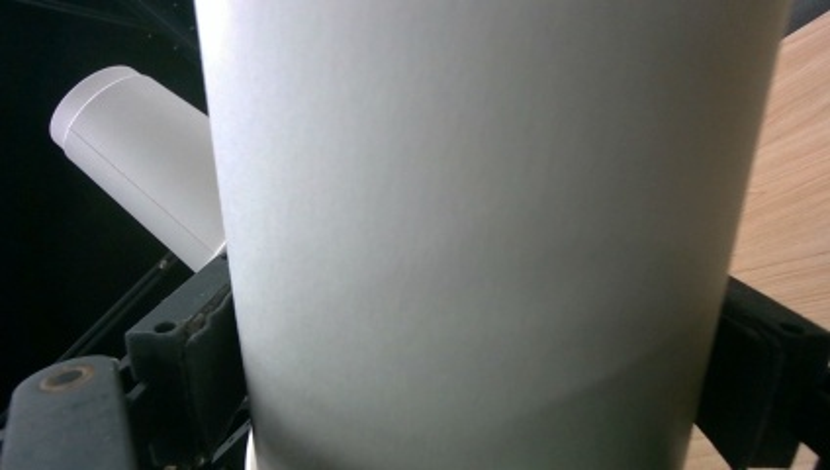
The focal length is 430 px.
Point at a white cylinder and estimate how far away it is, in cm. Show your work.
Position in the image: (130, 132)
Edges: (117, 202), (198, 112)
Apparent size = sqrt((198 - 117)**2 + (202 - 112)**2) = 121 px
Real size ~ 6.7 cm
Distance from the camera = focal length * real size / apparent size = 430 * 6.7 / 121 = 23.8 cm
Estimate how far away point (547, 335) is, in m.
0.052
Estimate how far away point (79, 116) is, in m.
0.224
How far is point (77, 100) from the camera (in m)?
0.225
